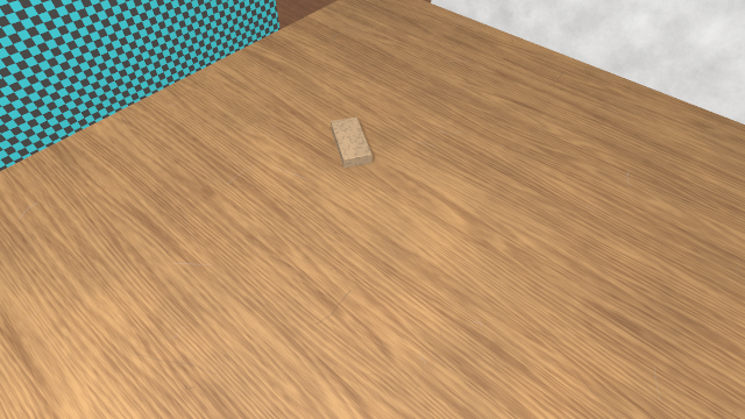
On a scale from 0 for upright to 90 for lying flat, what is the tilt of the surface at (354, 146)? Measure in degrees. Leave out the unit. 90
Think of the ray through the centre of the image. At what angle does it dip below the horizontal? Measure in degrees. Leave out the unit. 51
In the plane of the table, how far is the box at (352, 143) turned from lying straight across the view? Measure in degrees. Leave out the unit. 74
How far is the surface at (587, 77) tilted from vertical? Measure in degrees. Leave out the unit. 90
